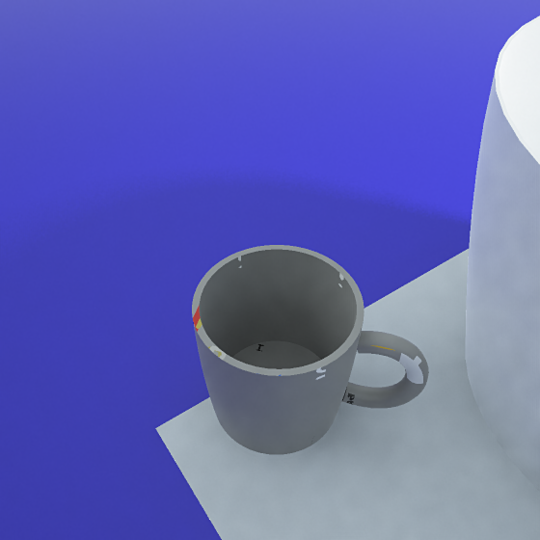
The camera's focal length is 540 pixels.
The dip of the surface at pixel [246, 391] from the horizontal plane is 89 deg.
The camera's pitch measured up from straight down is 45 deg.
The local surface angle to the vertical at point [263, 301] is 3 deg.
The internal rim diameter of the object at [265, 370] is 0.067 meters.
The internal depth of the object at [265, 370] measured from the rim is 0.066 meters.
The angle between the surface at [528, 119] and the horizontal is 80 deg.
